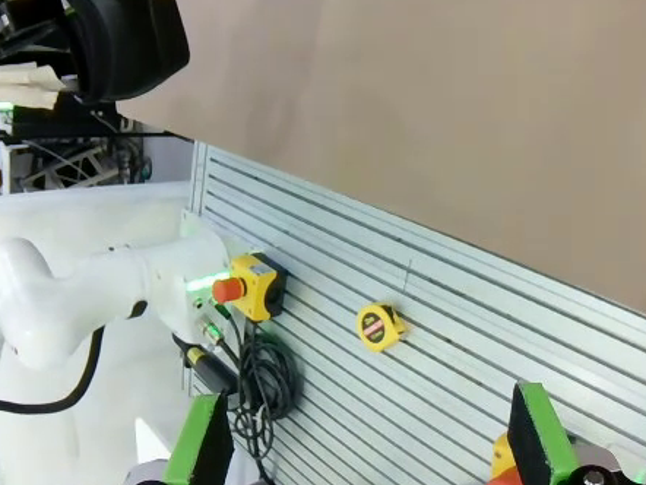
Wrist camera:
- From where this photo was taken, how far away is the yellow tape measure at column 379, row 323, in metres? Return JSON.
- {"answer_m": 0.653}
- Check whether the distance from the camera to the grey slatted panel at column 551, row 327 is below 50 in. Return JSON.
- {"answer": true}
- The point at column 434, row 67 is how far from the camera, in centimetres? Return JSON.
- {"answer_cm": 40.9}
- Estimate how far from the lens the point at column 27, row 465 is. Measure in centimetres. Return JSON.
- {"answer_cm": 165.1}
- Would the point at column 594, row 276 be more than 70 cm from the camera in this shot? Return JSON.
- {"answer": false}
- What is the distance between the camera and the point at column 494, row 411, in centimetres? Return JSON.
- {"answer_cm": 56.3}
